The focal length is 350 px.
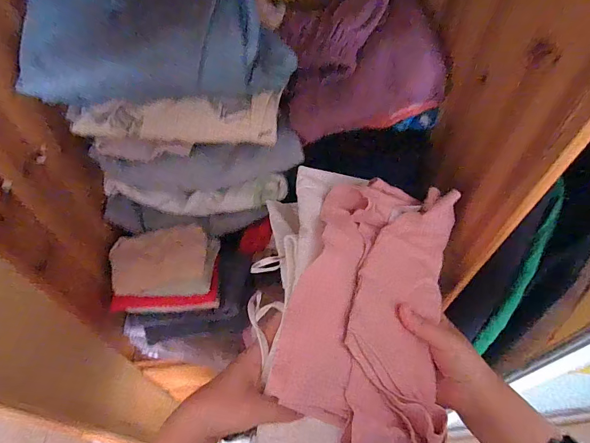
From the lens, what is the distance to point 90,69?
0.377 m

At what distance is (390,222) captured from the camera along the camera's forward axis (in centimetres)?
40.1

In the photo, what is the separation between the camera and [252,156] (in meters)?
0.473

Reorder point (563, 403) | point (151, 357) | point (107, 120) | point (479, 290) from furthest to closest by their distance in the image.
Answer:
point (563, 403), point (151, 357), point (479, 290), point (107, 120)

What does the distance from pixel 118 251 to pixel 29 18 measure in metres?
0.278

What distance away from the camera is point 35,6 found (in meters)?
0.338

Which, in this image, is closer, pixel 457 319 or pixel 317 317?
pixel 317 317

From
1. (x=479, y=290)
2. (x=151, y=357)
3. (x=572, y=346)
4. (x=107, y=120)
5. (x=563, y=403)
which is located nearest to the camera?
(x=107, y=120)

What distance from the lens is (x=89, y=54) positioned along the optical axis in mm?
372

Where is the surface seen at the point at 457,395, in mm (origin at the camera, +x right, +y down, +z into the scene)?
(167, 180, 361)

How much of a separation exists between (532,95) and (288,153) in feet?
0.905

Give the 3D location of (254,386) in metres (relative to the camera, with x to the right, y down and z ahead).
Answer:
(-0.037, 0.153, 0.331)

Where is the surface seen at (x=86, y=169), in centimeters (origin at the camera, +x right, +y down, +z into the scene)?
(-26.7, -6.7, 46.0)

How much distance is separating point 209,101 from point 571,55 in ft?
1.069

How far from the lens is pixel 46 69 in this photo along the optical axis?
34.4 cm

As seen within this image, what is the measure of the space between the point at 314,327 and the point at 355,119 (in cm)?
28.6

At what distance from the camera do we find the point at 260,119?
0.394m

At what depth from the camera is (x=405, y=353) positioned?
1.200 feet

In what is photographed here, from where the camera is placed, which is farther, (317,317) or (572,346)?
(572,346)

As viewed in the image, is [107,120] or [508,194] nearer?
[508,194]

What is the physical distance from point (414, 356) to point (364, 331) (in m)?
0.078

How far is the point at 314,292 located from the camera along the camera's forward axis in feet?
1.044

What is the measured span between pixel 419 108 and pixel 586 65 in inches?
8.84
